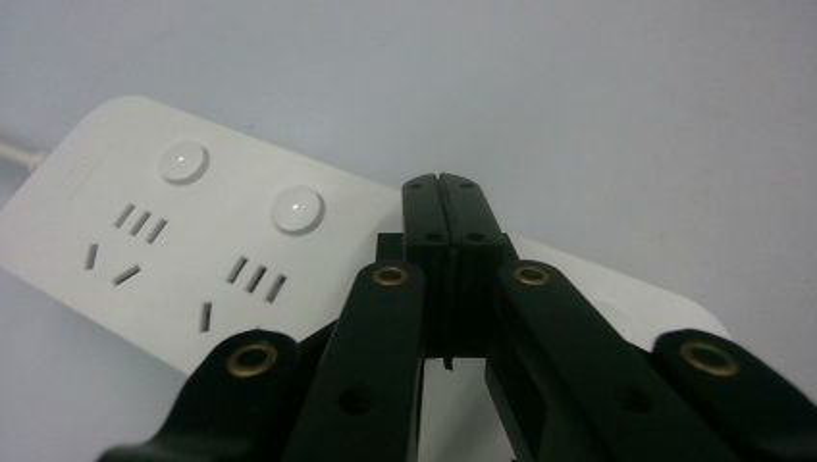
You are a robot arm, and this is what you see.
in this photo, which way does the round buttons have to slide to end up at the strip: right or left? left
With the gripper fingers opening to 0.99 in, is one of the round buttons too wide to fit between them? Write 1 for yes and 0 for no. 0
